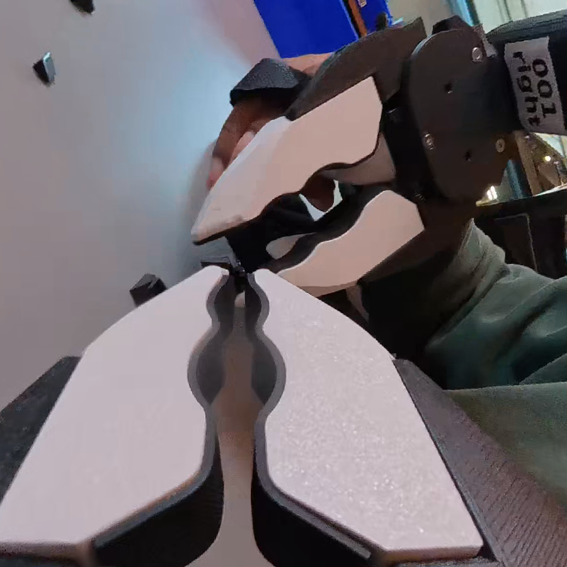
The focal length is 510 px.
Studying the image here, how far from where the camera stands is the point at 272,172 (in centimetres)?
19.2

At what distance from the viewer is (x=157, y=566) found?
6.6cm

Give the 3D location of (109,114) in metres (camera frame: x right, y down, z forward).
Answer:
(-0.084, -0.079, 0.236)

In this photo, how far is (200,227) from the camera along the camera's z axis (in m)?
0.189

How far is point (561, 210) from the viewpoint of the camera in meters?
0.887

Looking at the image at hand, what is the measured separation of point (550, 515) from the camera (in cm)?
7.0

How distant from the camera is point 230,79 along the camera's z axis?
0.431 metres

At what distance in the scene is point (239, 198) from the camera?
189 mm

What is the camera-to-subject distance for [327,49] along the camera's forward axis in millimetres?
705

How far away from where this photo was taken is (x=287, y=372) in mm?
92
